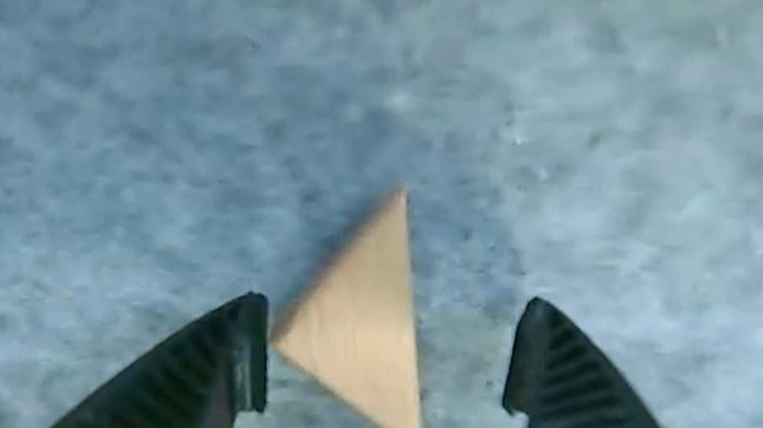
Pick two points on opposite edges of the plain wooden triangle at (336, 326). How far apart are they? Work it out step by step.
Physical size ≈ 2.4 cm
Endpoints: (273, 331), (415, 321)
Apparent size = √((415 - 273)² + (331 - 321)²) = 142 px
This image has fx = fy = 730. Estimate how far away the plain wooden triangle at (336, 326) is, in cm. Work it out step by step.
Distance = focal length × physical size / apparent size = 730 × 2.4 / 142 = 12.3 cm
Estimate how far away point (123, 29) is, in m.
0.116
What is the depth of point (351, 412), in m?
0.135
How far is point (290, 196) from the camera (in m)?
0.123
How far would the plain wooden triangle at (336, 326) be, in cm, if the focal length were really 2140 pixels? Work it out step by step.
Distance = focal length × physical size / apparent size = 2140 × 2.4 / 142 = 36.2 cm
